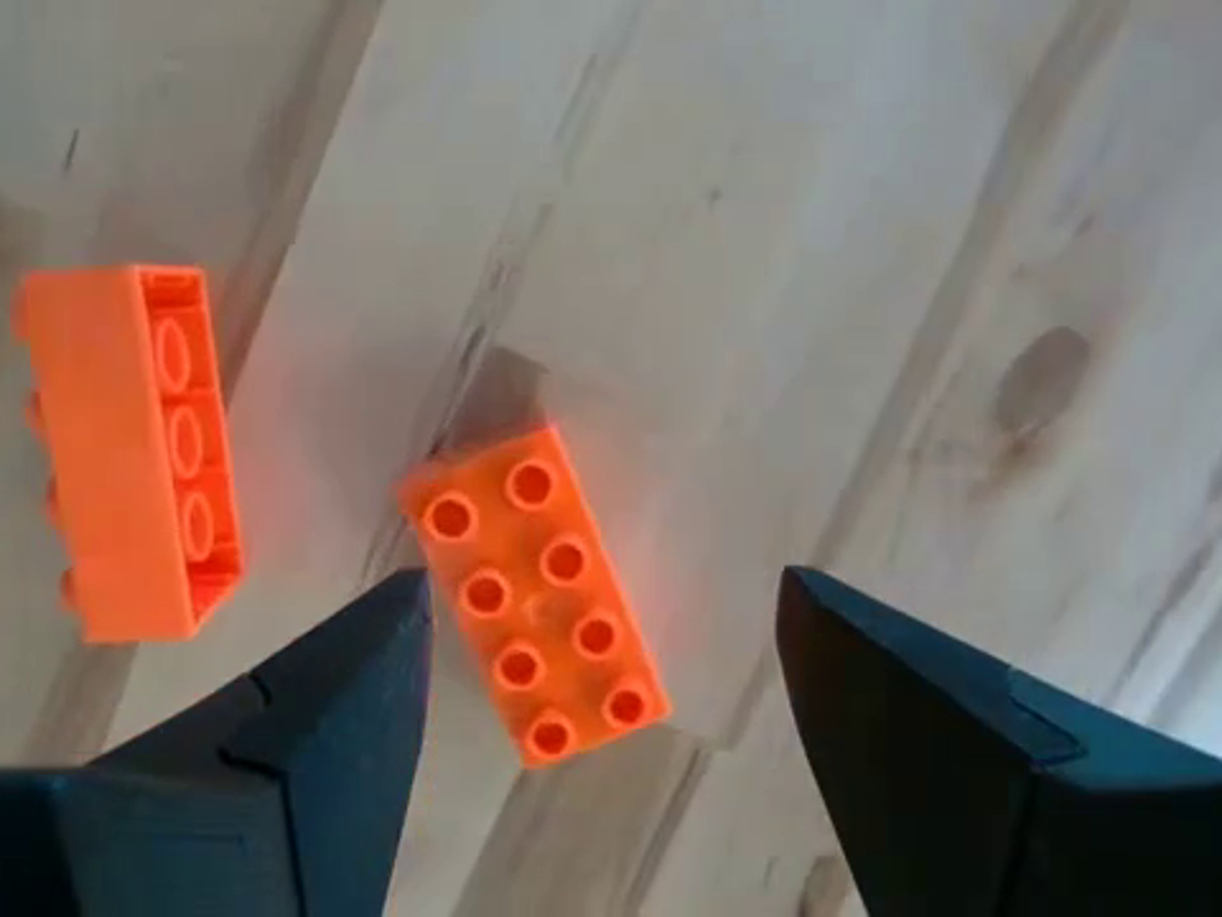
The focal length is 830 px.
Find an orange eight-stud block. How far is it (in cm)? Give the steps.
Position in the image: (495, 505)
Edge pixels: (473, 454), (594, 748)
Size in the image = √((594 - 473)² + (748 - 454)²) = 318 px
Actual size ≈ 6.3 cm
Depth = focal length · actual size / size in the image = 830 · 6.3 / 318 = 16.4 cm
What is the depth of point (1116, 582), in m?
0.186
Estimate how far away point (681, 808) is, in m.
0.192
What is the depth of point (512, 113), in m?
0.159
